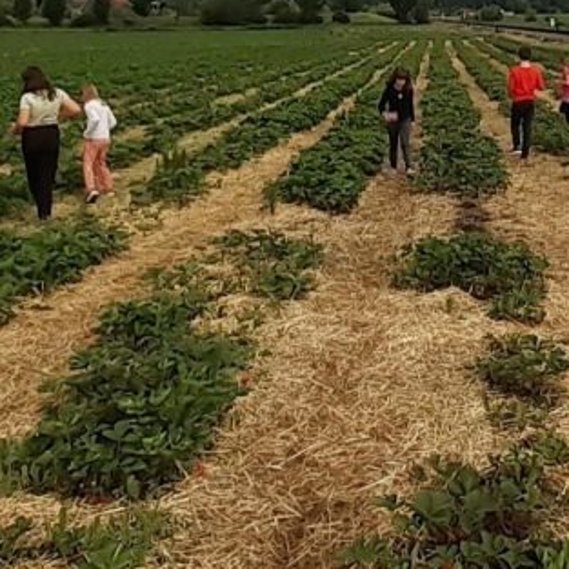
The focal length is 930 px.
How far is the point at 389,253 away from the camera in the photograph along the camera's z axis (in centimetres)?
988

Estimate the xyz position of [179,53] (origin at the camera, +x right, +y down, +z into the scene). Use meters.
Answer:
(-6.33, -14.13, 57.17)

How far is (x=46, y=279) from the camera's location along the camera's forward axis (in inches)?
364

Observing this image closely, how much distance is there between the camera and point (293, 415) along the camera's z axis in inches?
236

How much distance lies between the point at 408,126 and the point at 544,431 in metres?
9.52

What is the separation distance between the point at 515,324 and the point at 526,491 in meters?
2.87

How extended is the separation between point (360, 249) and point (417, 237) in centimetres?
81

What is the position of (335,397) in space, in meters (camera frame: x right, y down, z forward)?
(0.35, 0.73, 6.21)

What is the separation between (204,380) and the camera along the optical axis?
598 centimetres

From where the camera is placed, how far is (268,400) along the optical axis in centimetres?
624

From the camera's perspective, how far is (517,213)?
1142 centimetres

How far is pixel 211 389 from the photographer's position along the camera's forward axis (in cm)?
587

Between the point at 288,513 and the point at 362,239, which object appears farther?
the point at 362,239

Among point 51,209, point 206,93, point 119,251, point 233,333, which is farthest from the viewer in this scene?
point 206,93

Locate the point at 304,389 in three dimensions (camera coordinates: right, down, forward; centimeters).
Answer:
(15, 69, 636)

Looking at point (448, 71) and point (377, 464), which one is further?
point (448, 71)

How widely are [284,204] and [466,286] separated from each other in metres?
4.82

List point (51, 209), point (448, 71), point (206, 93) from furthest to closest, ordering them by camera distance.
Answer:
point (448, 71) → point (206, 93) → point (51, 209)

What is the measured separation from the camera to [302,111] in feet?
76.0

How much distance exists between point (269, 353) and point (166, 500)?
2.16 meters

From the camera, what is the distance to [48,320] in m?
8.26

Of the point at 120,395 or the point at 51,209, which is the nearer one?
the point at 120,395

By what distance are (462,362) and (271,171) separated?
31.0 feet
